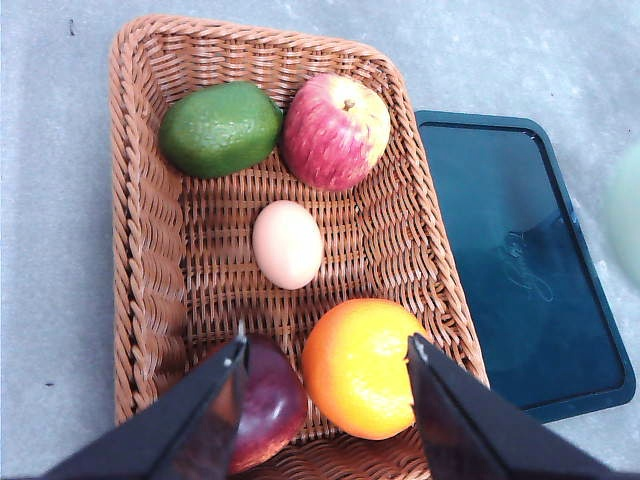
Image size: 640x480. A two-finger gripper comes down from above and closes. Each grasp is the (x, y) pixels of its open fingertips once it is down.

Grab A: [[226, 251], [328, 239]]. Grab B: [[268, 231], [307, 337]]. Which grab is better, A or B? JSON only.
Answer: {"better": "A", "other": "finger_hits_object"}

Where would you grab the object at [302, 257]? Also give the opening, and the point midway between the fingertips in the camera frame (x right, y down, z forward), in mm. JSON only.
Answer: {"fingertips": [[232, 249], [327, 256]], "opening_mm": 65, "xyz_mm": [-34, 9, 304]}

